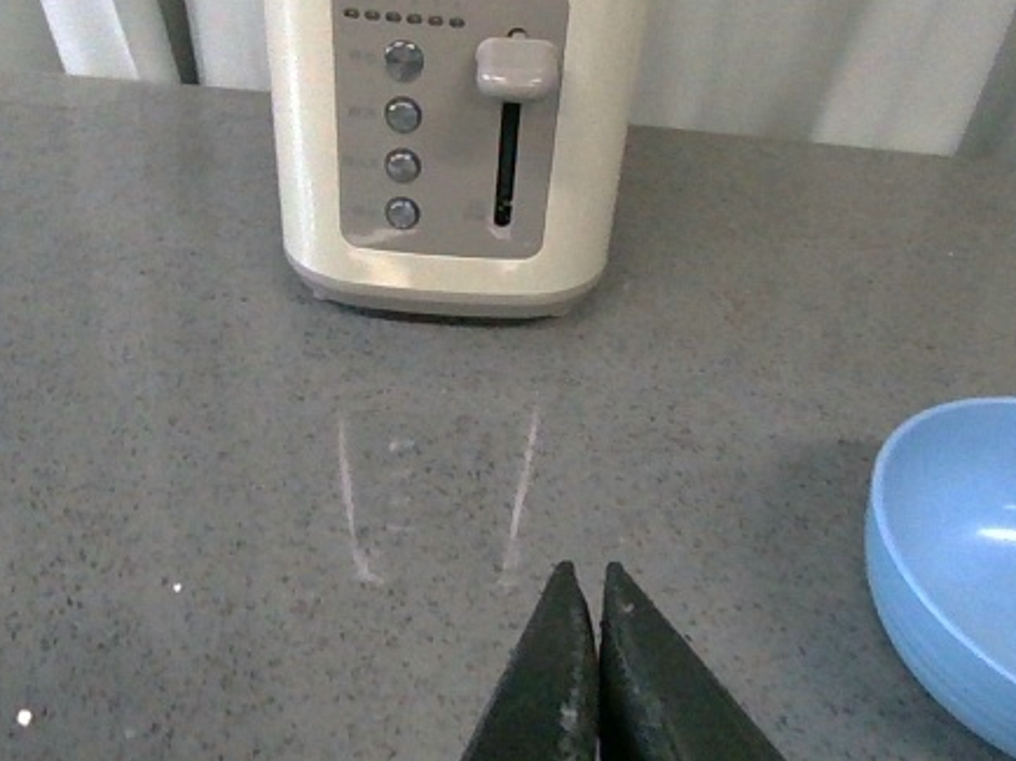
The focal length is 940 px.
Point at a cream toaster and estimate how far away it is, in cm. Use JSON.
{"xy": [455, 59], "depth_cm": 35.3}
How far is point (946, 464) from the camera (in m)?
0.329
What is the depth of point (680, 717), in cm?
7.4
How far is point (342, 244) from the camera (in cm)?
40.1
